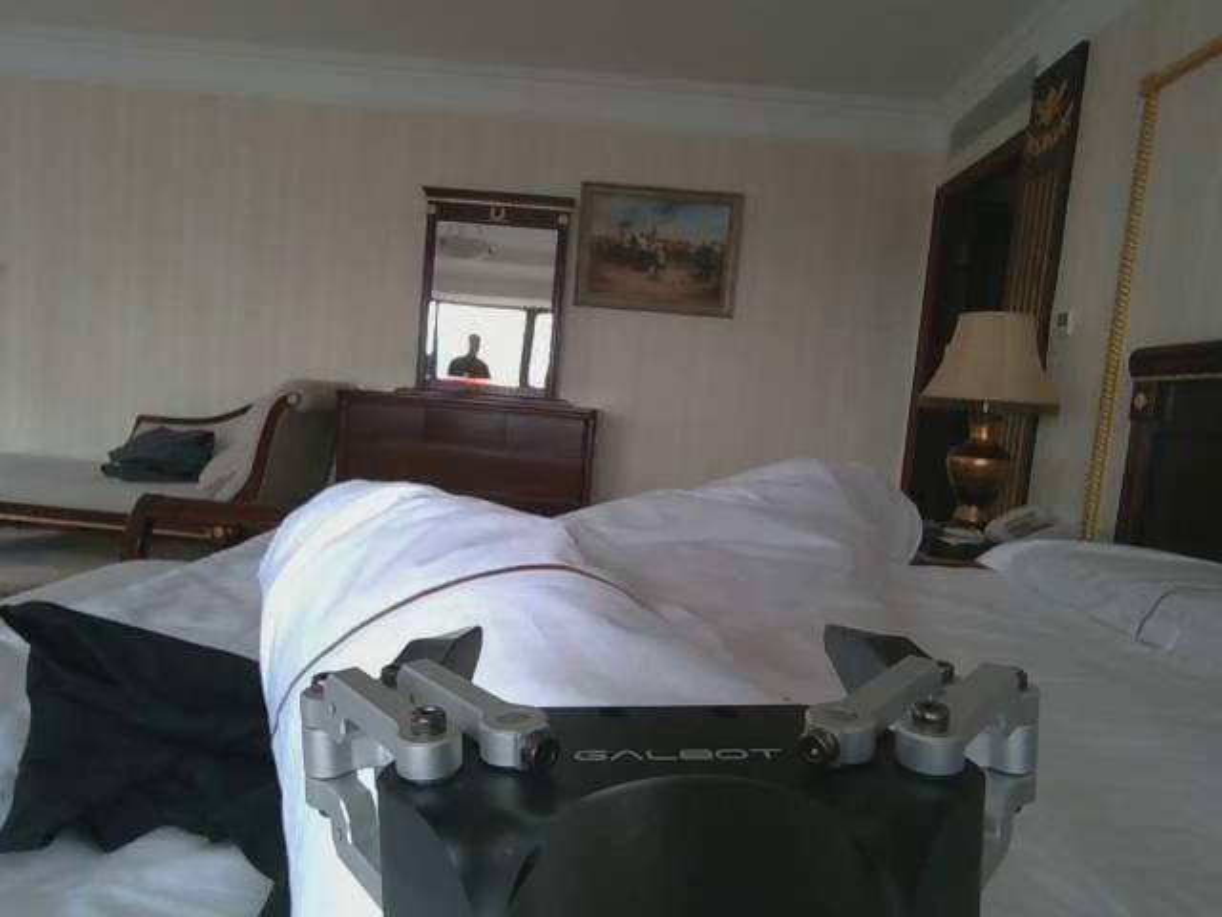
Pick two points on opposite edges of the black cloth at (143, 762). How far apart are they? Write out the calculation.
Physical size ≈ 14.6 cm
Opposite edges: (123, 845), (173, 638)
Apparent size = √((173 - 123)² + (845 - 638)²) = 213 px
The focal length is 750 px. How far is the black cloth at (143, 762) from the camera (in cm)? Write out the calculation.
Distance from the camera = focal length × physical size / apparent size = 750 × 14.6 / 213 = 51.4 cm
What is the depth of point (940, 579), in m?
1.751
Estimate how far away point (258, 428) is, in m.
3.091
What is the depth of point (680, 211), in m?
3.683
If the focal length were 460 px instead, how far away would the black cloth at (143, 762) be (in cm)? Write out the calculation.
Distance from the camera = focal length × physical size / apparent size = 460 × 14.6 / 213 = 31.5 cm
